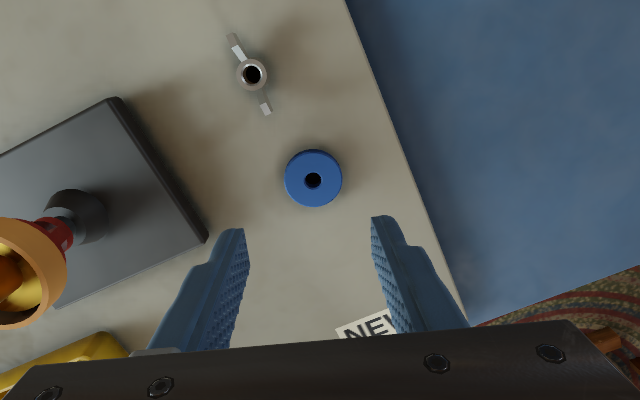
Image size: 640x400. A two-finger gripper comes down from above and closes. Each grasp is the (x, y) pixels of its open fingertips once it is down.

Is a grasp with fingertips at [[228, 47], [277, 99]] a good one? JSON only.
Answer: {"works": false, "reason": "too_narrow"}

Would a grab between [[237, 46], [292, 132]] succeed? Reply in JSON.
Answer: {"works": false, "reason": "finger_hits_object"}

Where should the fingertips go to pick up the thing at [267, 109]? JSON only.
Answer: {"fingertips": [[220, 78], [286, 70]]}

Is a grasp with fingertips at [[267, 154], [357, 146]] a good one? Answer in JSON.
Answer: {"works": false, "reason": "slips"}

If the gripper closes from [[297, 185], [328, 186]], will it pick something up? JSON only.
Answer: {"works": false, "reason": "too_narrow"}

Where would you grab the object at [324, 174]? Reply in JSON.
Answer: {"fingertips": [[269, 177], [357, 174]]}

